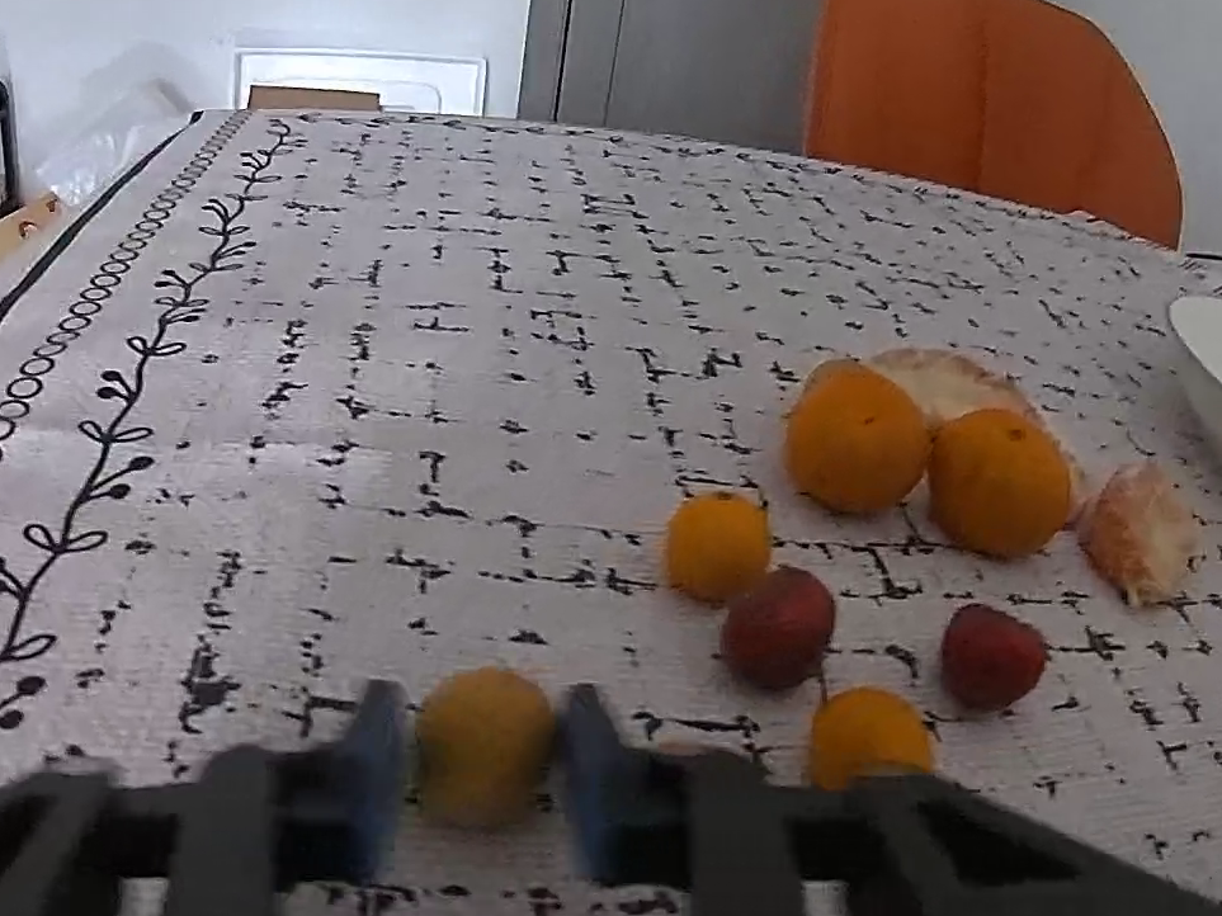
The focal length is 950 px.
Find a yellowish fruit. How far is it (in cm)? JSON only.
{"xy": [485, 726], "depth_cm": 13.7}
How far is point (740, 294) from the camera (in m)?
0.34
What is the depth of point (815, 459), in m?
0.24
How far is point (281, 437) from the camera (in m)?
0.24
